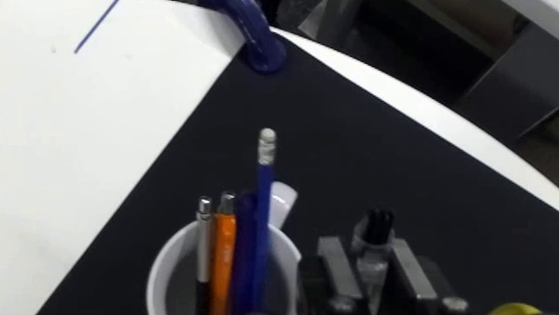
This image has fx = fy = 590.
How far from the camera would you say the orange pen located at (223, 255) is? (Unit: centimeters) No need to be exact.
Answer: 32cm
Estimate the camera's range to the slim pen located at (373, 263). (Unit: centimeters) No need to be exact.
Answer: 16cm
What distance is there between the blue pencil located at (264, 198) and the slim pen located at (373, 263)? (Unit: centimeters) No need to be exact.
Answer: 15cm
At what distance from the camera does the blue pencil located at (264, 198) appear? (Unit: centimeters) No need to be exact.
Answer: 31cm
